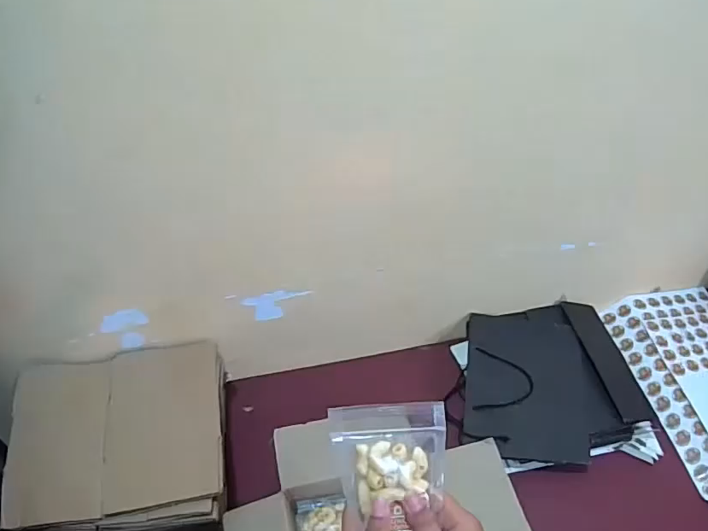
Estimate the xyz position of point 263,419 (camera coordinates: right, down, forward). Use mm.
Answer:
(-166, 264, 890)

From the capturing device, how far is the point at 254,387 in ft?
3.04

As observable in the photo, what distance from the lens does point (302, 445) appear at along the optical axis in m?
0.71

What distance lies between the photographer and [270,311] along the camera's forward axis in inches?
34.30

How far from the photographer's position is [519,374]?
83.9 centimetres

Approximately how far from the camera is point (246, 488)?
79.0cm

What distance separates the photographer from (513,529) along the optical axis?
0.59 metres

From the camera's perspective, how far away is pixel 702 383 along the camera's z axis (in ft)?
2.67

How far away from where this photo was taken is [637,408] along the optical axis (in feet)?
2.60

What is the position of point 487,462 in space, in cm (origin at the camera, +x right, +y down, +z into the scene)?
(17.5, 26.1, 64.5)

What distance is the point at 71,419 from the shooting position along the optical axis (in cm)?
72.3

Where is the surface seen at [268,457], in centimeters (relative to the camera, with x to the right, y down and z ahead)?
(-15.3, 31.7, 83.8)
